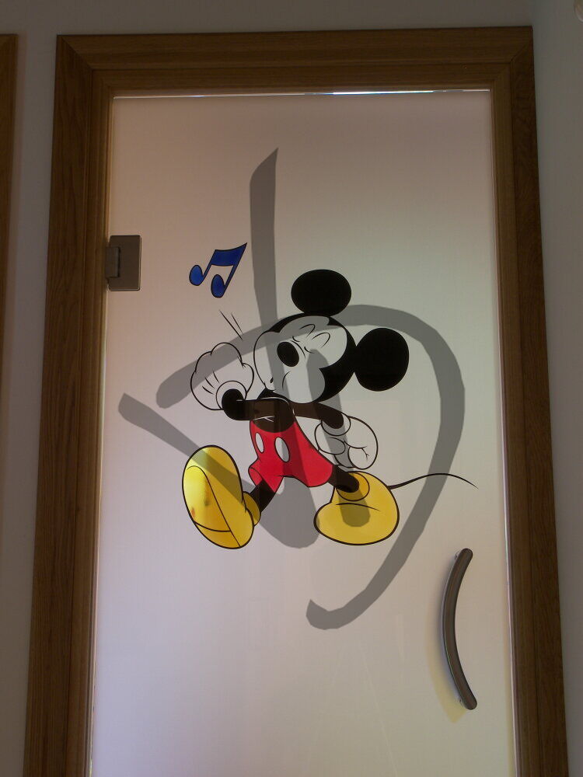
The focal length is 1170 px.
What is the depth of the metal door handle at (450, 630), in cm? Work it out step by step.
Endpoints: (460, 550), (465, 709)
Actual size ≈ 24.7 cm
Apparent size = √((465 - 460)² + (709 - 550)²) = 159 px
Distance from the camera = focal length · actual size / apparent size = 1170 · 24.7 / 159 = 181.8 cm
